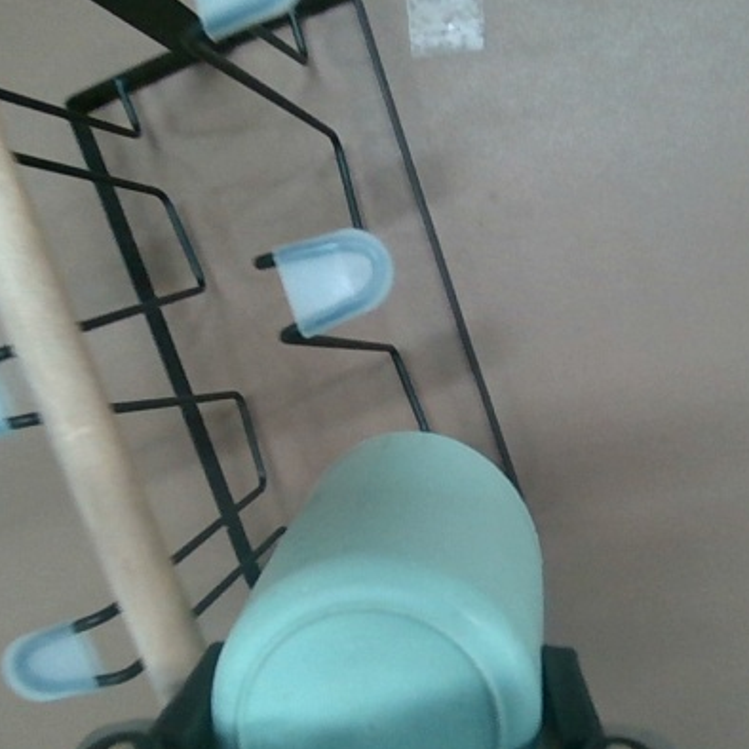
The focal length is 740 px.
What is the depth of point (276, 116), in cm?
30.5
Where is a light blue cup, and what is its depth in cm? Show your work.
Location: (379, 681)
Edge pixels: (223, 650), (538, 650)
Size in the image = 538 - 223 = 315 px
Actual size ≈ 5.1 cm
Distance from the camera = focal length × actual size / size in the image = 740 × 5.1 / 315 = 12.0 cm
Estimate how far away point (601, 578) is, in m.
0.325
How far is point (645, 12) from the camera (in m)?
0.281
